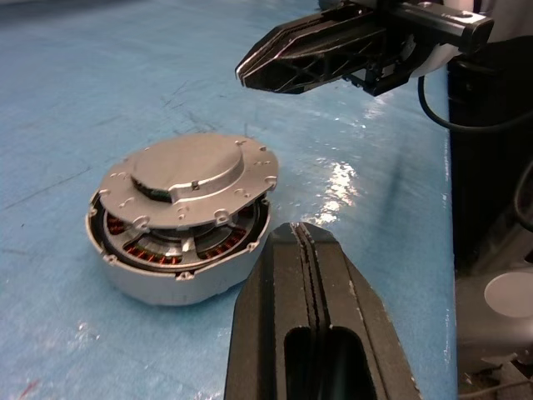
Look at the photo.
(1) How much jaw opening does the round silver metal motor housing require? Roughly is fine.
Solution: Probably around 9 centimetres.
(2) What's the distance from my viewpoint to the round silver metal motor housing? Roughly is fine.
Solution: 14 centimetres from the camera.
